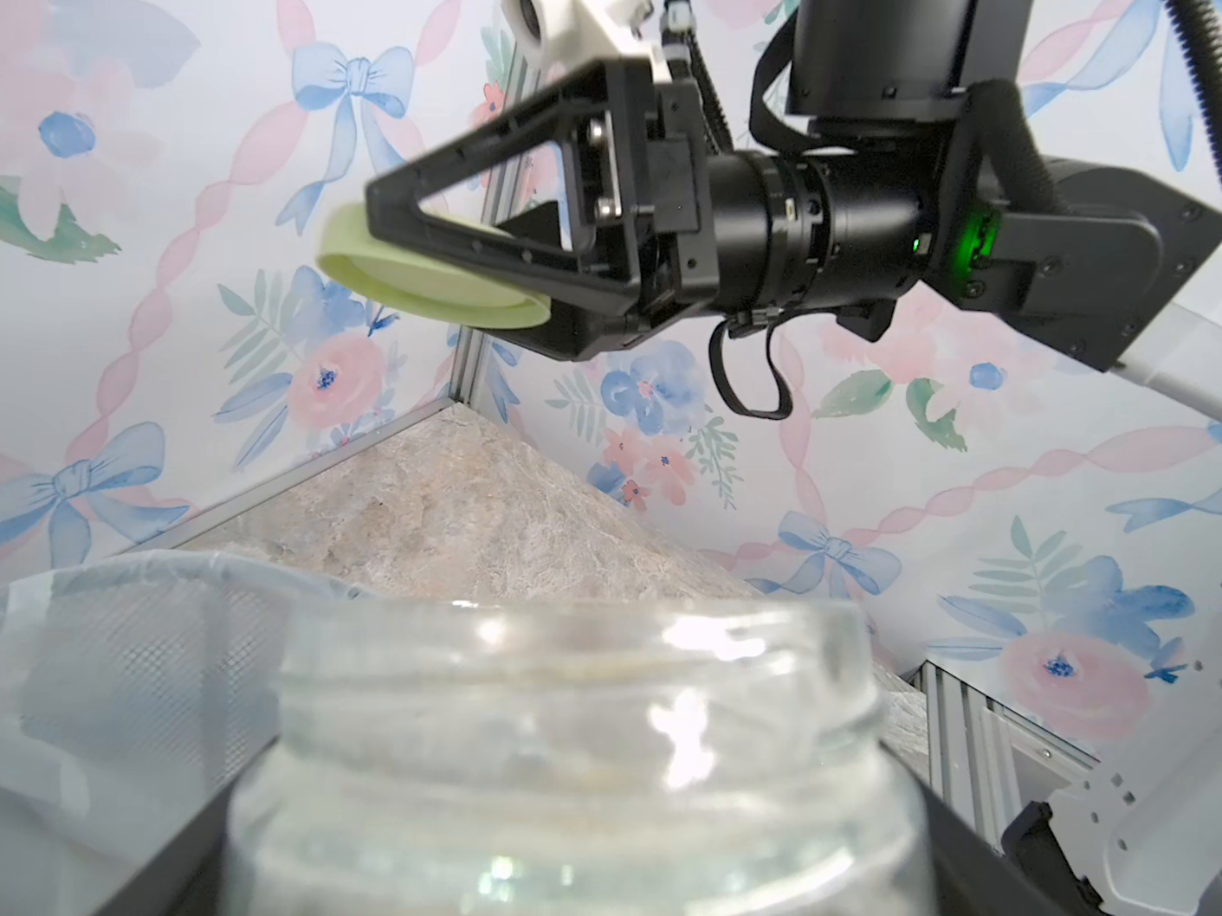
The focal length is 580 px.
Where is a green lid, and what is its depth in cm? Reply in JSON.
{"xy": [383, 272], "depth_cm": 17.5}
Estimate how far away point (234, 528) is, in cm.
56.7
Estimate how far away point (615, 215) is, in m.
0.168
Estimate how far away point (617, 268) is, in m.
0.172
